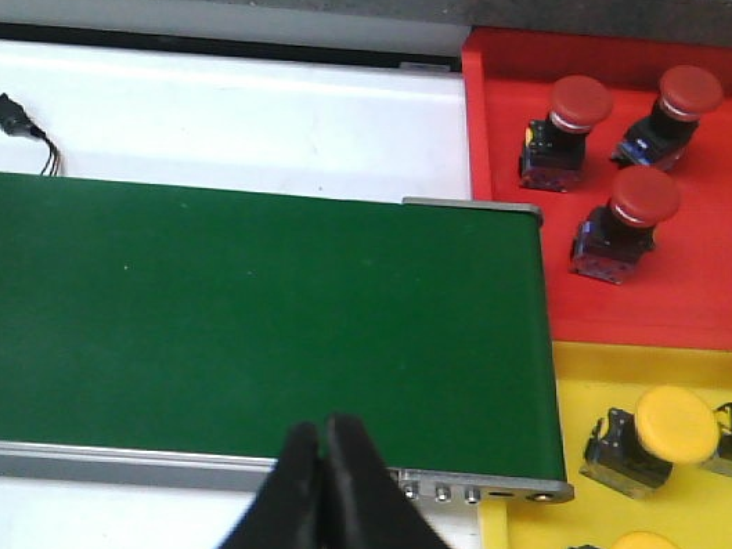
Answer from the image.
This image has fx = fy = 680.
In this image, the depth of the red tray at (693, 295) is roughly forty-three centimetres.
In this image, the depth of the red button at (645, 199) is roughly thirty-eight centimetres.
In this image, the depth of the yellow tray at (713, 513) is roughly thirty-seven centimetres.
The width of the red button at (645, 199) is four centimetres.
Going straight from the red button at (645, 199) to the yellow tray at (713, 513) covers seventeen centimetres.
